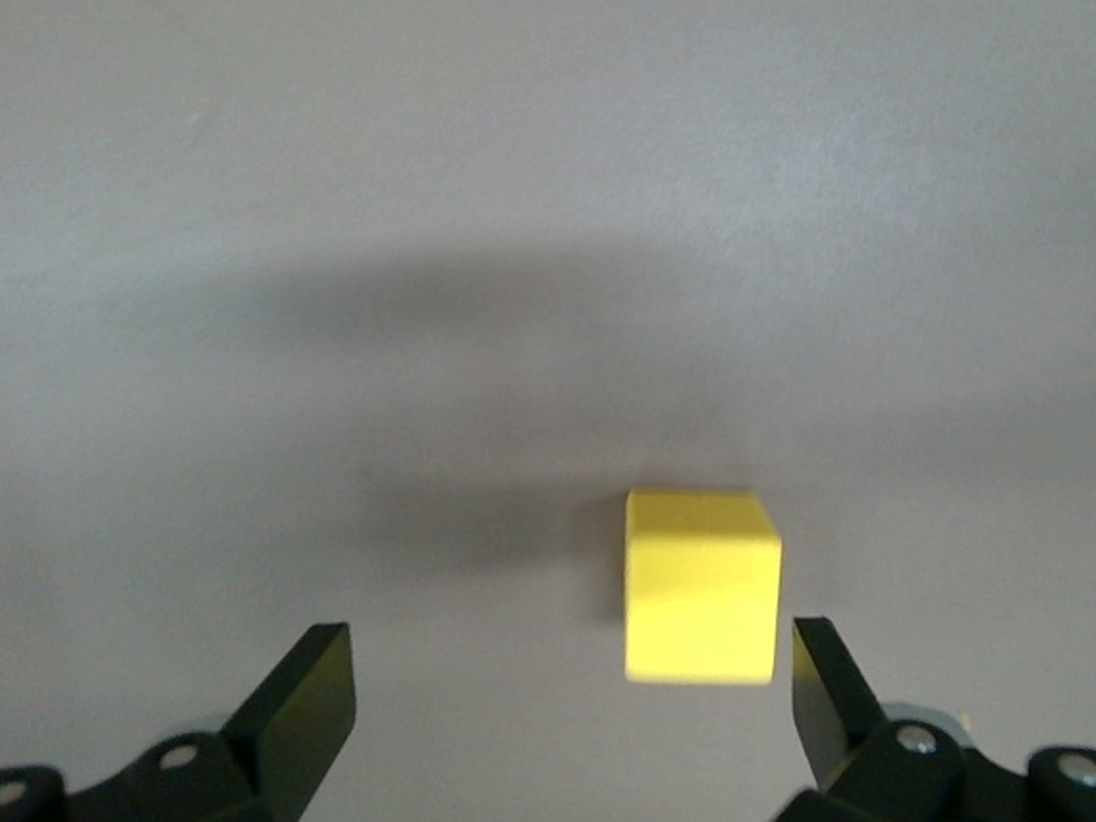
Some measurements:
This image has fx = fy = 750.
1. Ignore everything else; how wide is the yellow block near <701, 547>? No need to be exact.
Around 0.05m
